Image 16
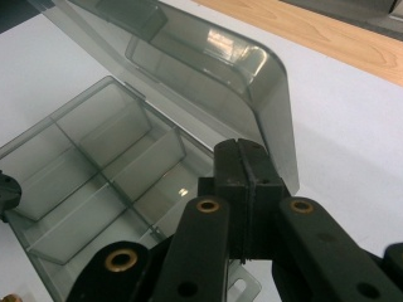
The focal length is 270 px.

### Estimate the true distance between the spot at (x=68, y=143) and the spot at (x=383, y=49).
Around 14.5 inches, point to point.

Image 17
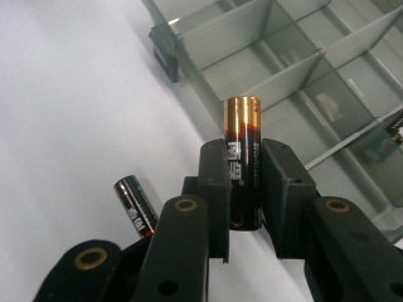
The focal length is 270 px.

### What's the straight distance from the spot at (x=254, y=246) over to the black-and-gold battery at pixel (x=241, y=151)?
Approximately 3.4 inches.

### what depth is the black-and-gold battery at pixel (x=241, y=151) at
Close to 3.8 inches.

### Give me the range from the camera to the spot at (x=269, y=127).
Around 7.1 inches.

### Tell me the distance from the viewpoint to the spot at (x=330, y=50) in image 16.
It's 13.0 inches away.

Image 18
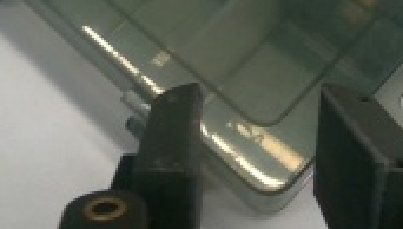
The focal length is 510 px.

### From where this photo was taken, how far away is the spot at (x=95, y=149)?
I'd estimate 7.6 inches.

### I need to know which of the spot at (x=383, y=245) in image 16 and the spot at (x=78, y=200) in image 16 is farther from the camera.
The spot at (x=78, y=200) in image 16 is deeper.

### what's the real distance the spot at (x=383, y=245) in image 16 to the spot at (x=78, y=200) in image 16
I get 9.3 inches.

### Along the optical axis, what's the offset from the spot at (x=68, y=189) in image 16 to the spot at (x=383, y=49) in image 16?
It's 3.3 inches deeper.

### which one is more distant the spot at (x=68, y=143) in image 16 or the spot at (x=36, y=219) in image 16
The farther one is the spot at (x=68, y=143) in image 16.

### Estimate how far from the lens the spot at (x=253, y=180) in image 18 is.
Maybe 5.7 inches.

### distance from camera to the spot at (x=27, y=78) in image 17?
I'd estimate 7.9 inches.

